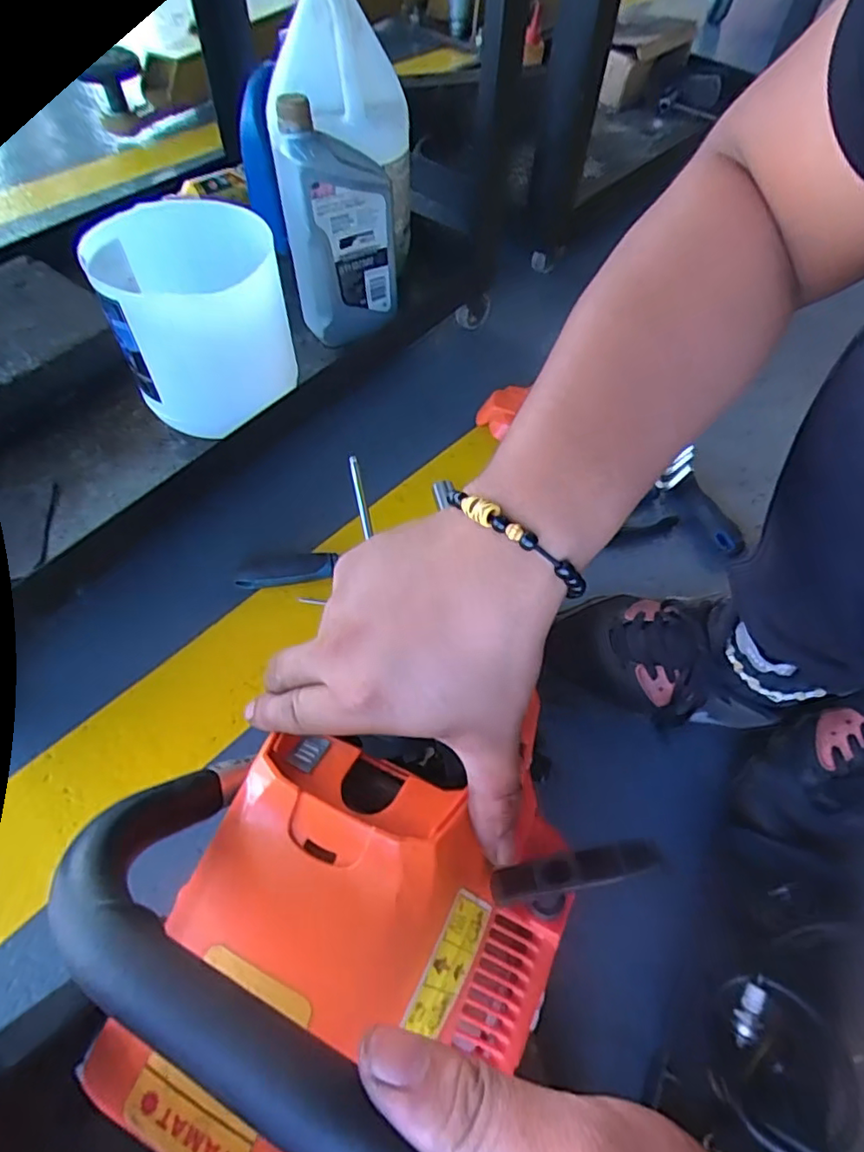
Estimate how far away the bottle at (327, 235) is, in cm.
61.7
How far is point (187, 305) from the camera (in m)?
0.490
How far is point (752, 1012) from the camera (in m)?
0.392
